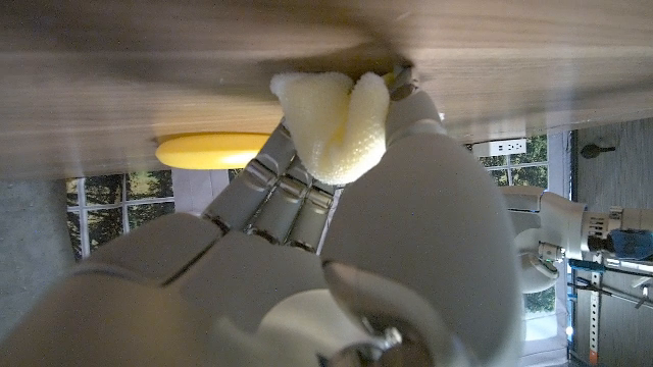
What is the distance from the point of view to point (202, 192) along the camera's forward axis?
0.775m

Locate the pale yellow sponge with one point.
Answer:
(332, 124)

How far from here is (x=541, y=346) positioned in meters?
1.495
